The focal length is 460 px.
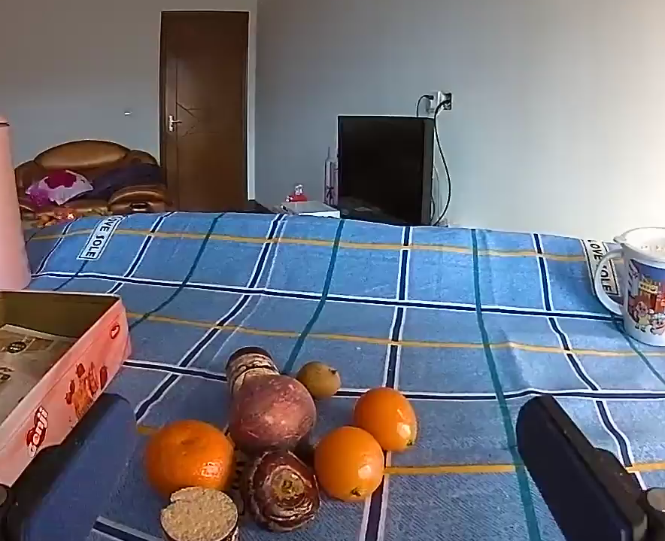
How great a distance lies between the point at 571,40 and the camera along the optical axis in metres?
1.143

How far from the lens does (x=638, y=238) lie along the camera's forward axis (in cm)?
38.6

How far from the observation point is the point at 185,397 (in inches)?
11.68

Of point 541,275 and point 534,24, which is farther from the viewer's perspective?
point 534,24

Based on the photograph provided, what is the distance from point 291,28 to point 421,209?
2.344 m

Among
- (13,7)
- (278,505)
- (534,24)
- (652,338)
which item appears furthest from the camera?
(13,7)

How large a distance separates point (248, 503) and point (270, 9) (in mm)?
4345

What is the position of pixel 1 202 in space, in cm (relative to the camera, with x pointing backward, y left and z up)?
(-43.4, 38.4, 7.8)

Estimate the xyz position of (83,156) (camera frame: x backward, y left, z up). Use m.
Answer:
(-3.444, 2.111, 0.963)

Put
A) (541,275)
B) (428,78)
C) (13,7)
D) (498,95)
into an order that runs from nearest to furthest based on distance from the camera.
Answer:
1. (541,275)
2. (498,95)
3. (428,78)
4. (13,7)

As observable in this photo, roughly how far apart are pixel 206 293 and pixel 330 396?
21.8 cm

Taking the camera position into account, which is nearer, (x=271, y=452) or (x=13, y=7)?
(x=271, y=452)

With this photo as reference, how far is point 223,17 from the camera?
13.262 ft

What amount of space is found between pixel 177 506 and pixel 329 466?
0.076 meters

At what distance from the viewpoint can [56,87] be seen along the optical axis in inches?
138.12

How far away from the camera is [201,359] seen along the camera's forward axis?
1.141 feet

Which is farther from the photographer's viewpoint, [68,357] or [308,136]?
[308,136]

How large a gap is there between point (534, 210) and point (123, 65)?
3.933 metres

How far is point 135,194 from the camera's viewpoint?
10.580 feet

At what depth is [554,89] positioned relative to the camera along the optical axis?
49.34 inches

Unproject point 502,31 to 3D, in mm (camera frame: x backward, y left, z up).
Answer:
(-1397, -605, 838)

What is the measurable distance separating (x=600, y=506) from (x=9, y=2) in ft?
16.380

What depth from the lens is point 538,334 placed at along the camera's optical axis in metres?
0.389
